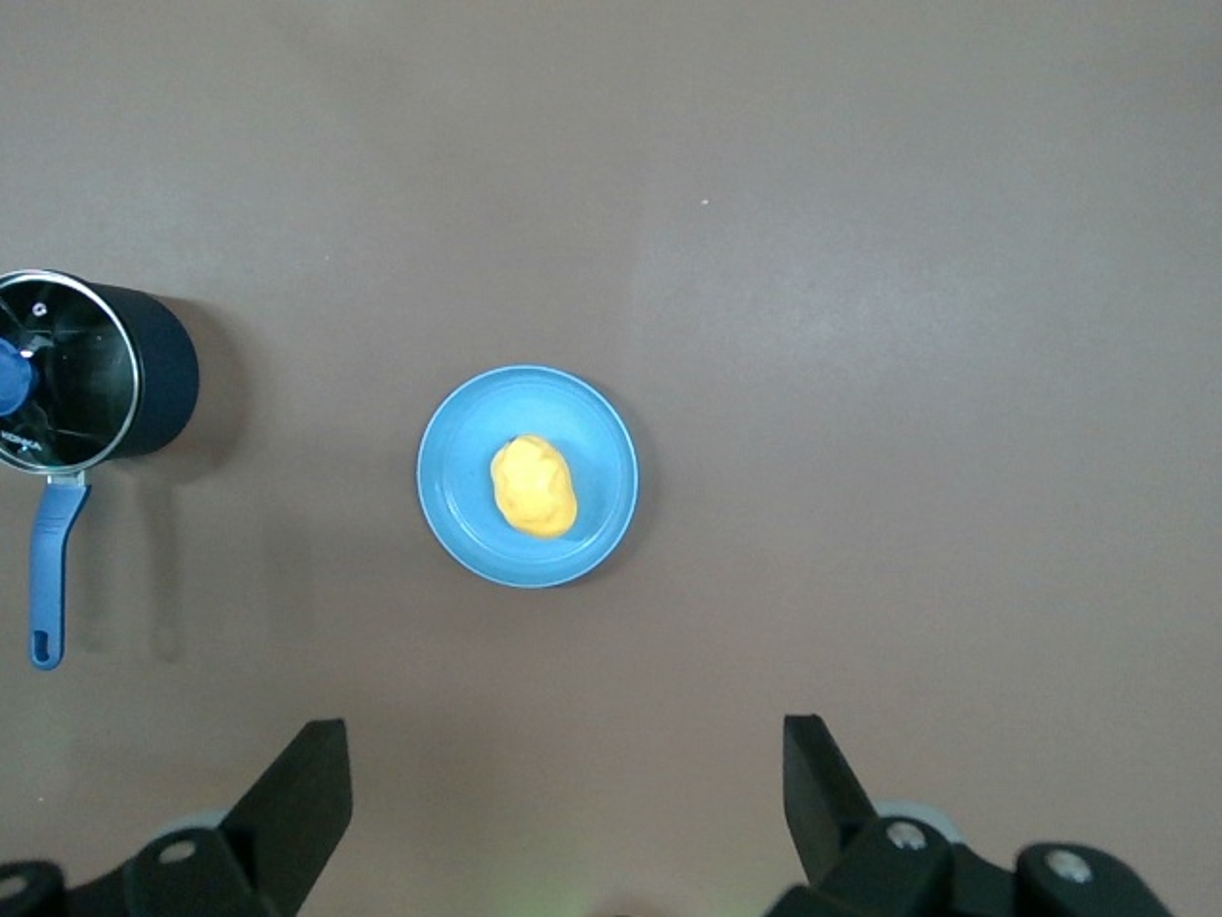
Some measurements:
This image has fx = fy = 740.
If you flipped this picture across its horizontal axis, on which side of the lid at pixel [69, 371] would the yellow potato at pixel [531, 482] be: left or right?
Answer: right
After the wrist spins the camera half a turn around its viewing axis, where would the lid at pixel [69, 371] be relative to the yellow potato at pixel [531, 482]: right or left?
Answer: right
